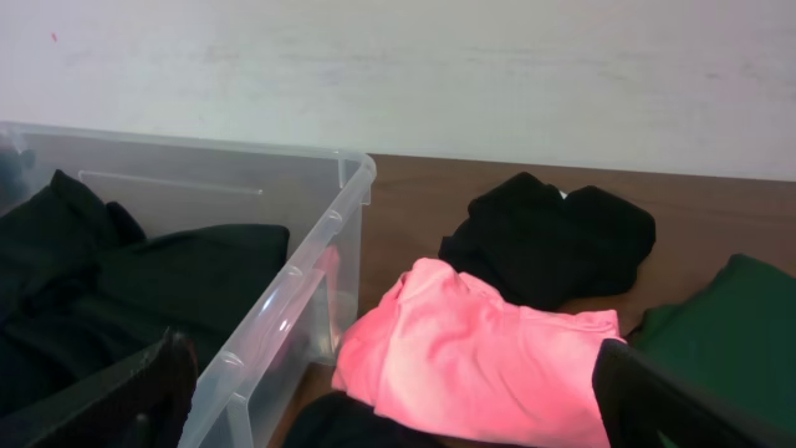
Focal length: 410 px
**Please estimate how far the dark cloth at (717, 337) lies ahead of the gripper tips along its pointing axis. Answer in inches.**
4.6in.

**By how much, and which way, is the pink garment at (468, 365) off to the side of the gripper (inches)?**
1.7in right.

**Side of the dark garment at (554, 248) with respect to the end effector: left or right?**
Right.

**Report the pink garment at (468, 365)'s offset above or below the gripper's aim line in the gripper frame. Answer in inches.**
4.0in down.

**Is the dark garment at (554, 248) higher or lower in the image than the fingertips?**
Higher.

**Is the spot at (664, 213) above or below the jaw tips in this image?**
Above.

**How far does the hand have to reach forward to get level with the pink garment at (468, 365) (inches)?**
4.2in.

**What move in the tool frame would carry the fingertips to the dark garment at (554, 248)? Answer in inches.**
5.3in right, 3.6in down, 9.2in forward.

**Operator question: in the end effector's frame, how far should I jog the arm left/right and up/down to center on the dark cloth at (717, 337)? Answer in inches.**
7.6in right, 3.6in down.

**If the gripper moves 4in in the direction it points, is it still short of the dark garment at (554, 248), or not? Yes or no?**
Yes.

